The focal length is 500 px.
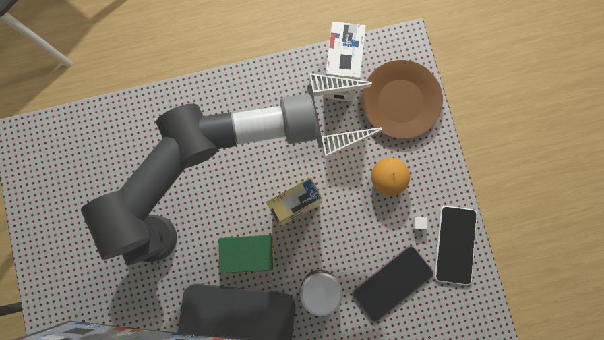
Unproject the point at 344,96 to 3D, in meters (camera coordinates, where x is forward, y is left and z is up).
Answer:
(1.004, -0.086, 0.147)

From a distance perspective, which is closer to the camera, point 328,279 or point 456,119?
point 328,279

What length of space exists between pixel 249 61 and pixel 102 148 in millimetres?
352

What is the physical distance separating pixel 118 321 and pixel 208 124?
48.8 centimetres

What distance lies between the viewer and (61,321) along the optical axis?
3.208ft

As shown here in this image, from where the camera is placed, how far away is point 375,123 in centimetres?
100.7

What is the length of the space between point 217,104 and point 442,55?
44.91 inches

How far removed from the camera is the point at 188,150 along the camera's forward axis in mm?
720

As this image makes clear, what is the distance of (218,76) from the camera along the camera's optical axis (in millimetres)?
1043

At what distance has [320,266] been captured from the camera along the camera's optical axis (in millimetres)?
987

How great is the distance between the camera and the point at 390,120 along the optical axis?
1022 mm

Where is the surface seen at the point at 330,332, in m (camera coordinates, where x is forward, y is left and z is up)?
(0.970, -0.055, -0.314)

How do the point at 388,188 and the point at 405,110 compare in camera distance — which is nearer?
the point at 388,188

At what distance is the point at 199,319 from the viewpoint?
0.966 meters

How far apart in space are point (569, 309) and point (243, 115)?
1542 millimetres

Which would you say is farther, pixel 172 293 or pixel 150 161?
pixel 172 293

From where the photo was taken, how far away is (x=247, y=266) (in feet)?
3.136
